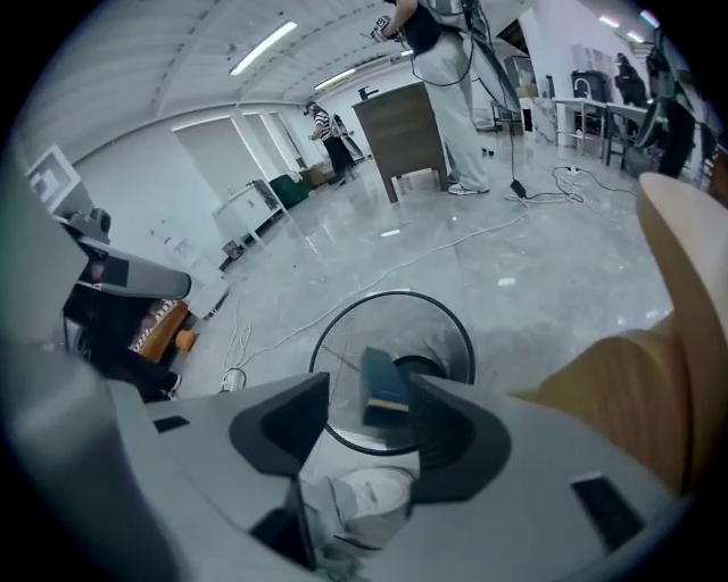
<question>Q: distance between the spot at (238, 156) and the spot at (267, 290)?
A) 3.6 m B) 24.5 m C) 6.8 m D) 12.9 m</question>
<answer>A</answer>
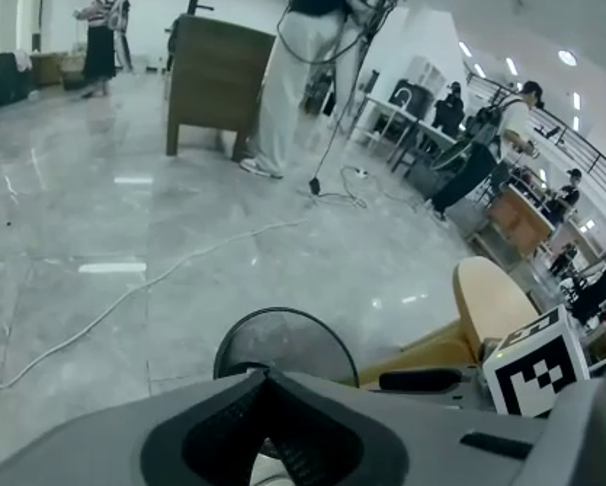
<question>Q: distance between the spot at (96, 281) and the spot at (396, 182)?
A) 10.4 m B) 5.4 m C) 2.8 m D) 20.3 m</question>
<answer>C</answer>
